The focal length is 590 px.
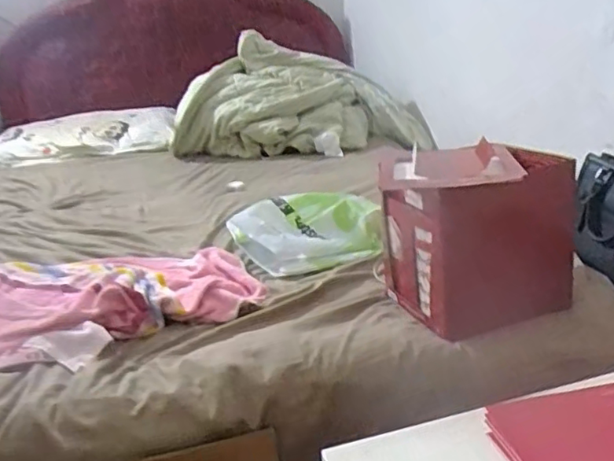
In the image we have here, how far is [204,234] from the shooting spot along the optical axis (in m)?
1.378

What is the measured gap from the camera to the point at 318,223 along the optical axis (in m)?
1.259

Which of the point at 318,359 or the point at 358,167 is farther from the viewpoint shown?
the point at 358,167

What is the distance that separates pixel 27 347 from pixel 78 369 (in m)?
0.107

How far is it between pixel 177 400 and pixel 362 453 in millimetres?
335

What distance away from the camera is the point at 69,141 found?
207.0 centimetres

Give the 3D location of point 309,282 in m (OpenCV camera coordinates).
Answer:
(0.004, 0.093, 1.064)

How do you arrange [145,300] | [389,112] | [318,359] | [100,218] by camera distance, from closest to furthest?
[318,359] < [145,300] < [100,218] < [389,112]

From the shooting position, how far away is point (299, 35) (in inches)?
95.78

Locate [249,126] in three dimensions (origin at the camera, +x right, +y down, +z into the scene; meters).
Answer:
(-0.188, -0.342, 1.932)

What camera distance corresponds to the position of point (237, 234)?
4.072ft

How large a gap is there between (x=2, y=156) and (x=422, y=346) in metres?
1.886

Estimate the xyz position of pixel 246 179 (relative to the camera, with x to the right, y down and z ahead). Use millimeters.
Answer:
(-186, -156, 1808)

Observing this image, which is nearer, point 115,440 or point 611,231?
point 115,440

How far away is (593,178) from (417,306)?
0.438 metres

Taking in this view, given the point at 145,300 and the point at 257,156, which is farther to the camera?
the point at 257,156

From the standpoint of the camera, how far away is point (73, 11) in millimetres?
2289

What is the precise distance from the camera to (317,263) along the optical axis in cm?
118.2

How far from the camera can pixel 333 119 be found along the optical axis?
1.915 metres

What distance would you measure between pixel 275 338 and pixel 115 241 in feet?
2.057

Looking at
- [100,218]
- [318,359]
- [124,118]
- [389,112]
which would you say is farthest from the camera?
[124,118]

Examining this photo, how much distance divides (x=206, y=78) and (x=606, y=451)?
5.683 feet

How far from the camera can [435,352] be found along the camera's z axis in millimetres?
839
